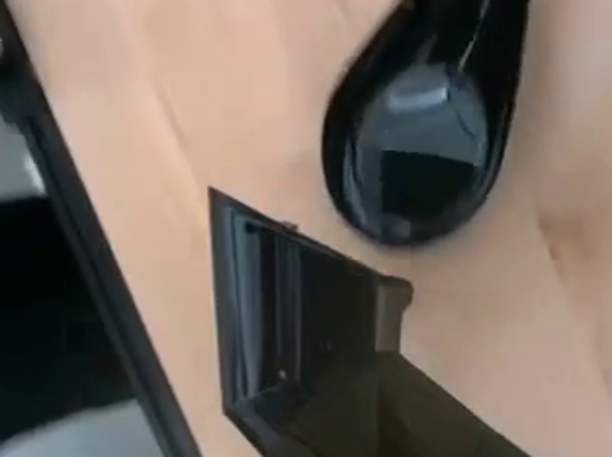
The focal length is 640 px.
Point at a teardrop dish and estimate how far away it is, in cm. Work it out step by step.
Pixel: (435, 112)
Edge pixels: (357, 57), (515, 93)
Size in the image = sqrt((515 - 357)^2 + (93 - 57)^2) = 162 px
Physical size: about 3.9 cm
Depth = focal length * physical size / size in the image = 640 * 3.9 / 162 = 15.4 cm
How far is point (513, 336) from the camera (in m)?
0.166
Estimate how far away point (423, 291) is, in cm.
17.6
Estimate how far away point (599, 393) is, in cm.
15.8
